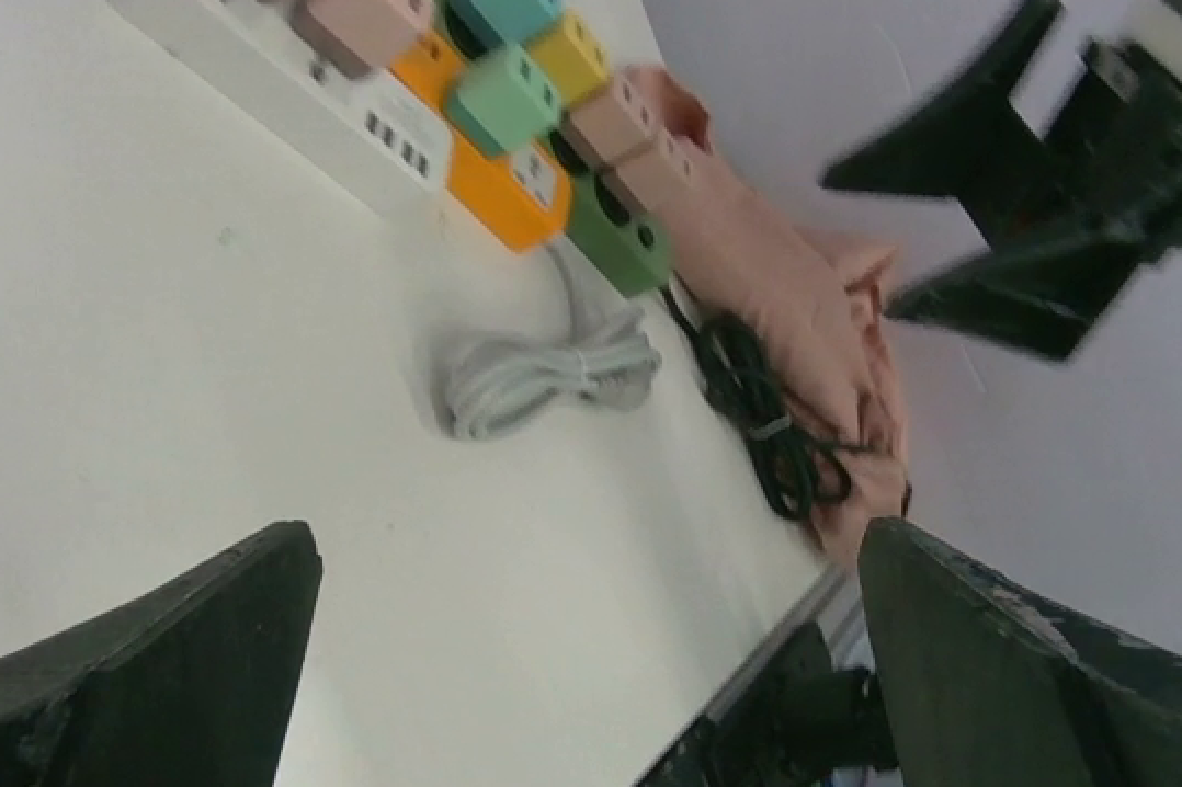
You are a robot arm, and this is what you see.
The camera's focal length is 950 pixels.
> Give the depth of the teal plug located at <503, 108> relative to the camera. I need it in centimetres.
I'd estimate 46.0cm.
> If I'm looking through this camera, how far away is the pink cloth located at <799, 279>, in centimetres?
Roughly 69.0cm.
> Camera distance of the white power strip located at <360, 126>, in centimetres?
Approximately 41.7cm.
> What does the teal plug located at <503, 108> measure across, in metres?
0.049m wide.
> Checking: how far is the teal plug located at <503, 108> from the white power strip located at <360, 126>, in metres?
That's roughly 0.076m.
